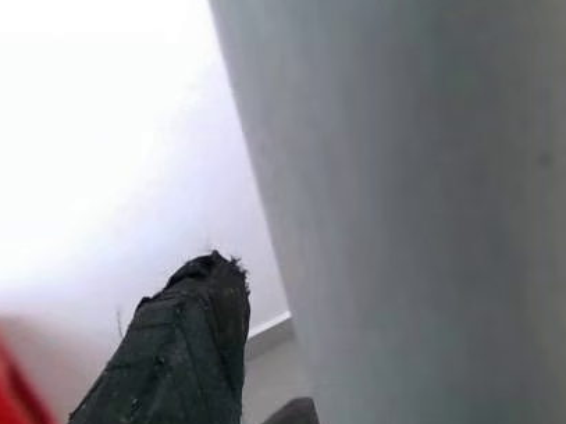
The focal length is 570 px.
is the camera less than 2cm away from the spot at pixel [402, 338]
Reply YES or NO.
NO
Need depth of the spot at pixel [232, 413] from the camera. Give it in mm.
about 88mm
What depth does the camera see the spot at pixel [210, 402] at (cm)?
about 8cm
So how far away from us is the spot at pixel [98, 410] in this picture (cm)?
about 7cm
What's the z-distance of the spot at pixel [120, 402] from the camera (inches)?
about 3in
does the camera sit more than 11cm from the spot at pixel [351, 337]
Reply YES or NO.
NO
